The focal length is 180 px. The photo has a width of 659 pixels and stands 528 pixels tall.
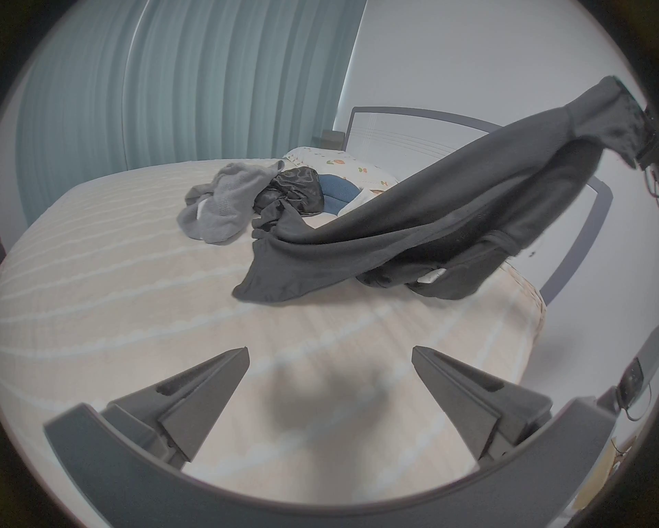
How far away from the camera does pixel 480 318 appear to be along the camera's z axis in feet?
0.87

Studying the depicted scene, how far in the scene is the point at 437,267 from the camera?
0.624ft

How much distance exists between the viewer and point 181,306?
0.18m

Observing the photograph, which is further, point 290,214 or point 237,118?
point 237,118

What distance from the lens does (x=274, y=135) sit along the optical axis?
1.22 meters

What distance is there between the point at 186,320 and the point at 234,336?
0.07 m

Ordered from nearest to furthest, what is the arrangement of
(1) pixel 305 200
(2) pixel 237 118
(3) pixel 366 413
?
(3) pixel 366 413
(1) pixel 305 200
(2) pixel 237 118

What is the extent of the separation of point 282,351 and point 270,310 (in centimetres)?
5.6

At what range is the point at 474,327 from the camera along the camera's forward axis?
0.25m

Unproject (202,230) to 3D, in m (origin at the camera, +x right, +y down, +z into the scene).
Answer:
(-0.224, -0.058, 0.273)

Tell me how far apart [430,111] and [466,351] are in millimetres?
952

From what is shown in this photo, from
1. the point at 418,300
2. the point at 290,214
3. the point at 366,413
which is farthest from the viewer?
the point at 290,214

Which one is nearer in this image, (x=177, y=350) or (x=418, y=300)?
(x=177, y=350)

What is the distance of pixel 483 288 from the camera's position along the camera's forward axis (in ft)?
1.15

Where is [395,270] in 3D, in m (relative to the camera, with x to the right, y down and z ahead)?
(0.085, 0.009, 0.217)

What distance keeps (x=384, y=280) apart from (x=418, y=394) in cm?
14.6

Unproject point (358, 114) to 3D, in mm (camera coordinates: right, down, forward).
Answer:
(208, -1019, 989)

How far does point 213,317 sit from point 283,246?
0.442 ft

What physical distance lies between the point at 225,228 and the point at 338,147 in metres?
1.29

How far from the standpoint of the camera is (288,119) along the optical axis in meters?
1.18

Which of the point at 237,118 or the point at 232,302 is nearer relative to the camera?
the point at 232,302

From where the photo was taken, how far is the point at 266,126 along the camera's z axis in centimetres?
112.7

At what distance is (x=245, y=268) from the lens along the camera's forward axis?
259 millimetres
